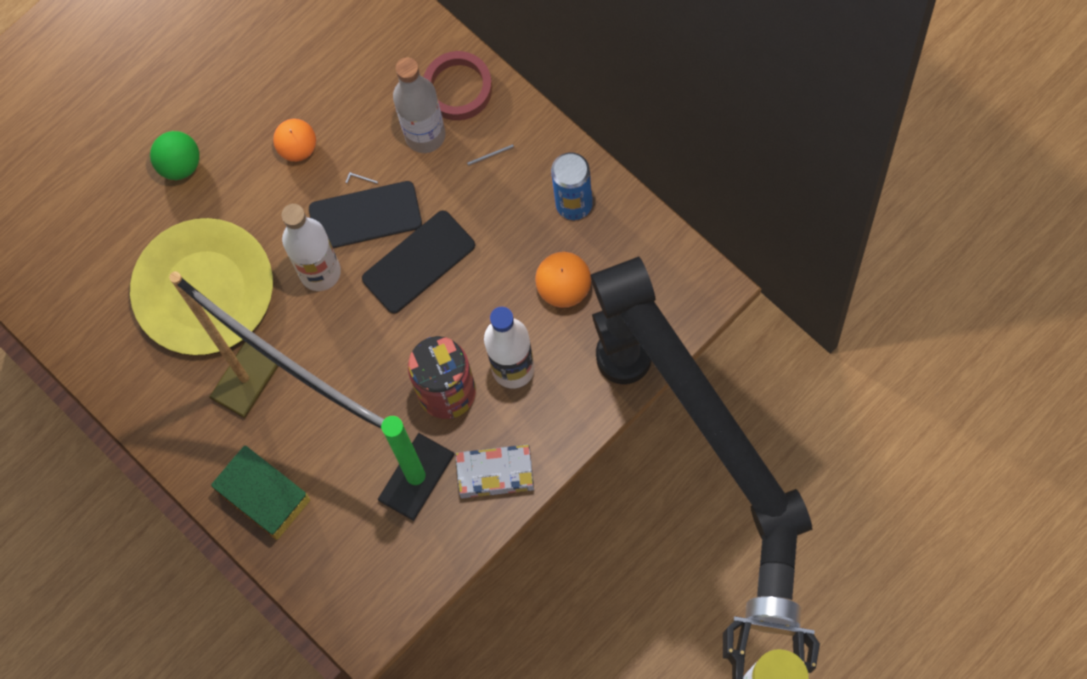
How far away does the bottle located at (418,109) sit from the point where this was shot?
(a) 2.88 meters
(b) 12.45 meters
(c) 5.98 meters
a
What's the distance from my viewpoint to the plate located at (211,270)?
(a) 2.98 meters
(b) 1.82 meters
a
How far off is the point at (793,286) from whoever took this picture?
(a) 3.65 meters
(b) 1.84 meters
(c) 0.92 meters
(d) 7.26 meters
a
